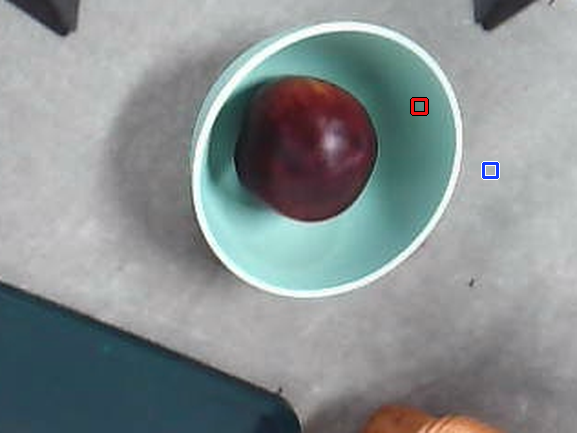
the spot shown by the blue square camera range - 0.44 m
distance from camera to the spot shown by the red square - 0.37 m
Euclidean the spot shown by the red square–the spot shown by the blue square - 0.09 m
